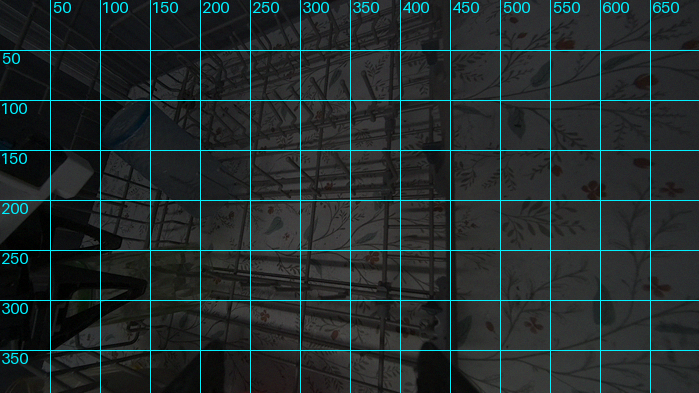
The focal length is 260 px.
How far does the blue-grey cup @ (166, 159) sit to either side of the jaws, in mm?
173 millimetres left.
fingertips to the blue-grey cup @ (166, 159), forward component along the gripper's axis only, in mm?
Approximately 232 millimetres.
